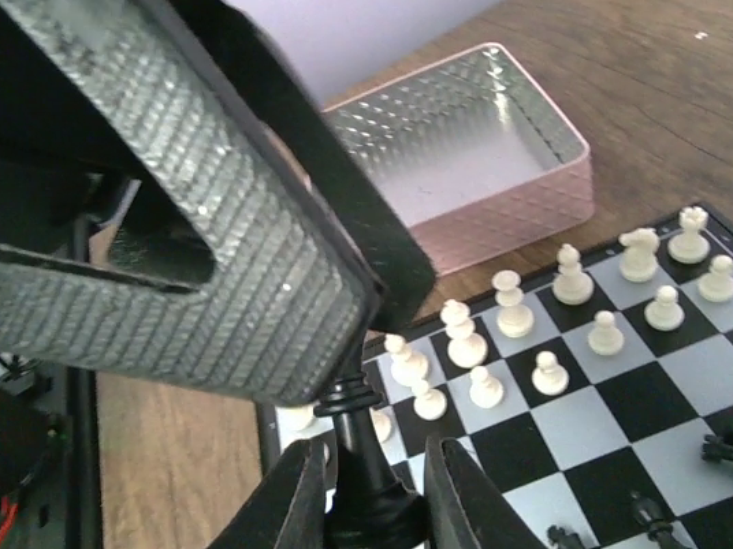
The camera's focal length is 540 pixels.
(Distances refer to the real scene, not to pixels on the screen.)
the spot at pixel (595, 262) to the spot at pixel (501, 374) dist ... 3.3 inches
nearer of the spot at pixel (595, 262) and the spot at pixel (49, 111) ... the spot at pixel (49, 111)
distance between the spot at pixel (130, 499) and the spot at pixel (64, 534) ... 1.5 inches
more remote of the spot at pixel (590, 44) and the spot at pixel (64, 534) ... the spot at pixel (590, 44)
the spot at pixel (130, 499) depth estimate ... 12.6 inches
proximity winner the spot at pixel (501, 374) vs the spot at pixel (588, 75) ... the spot at pixel (501, 374)
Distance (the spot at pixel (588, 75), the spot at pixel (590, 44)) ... 1.9 inches
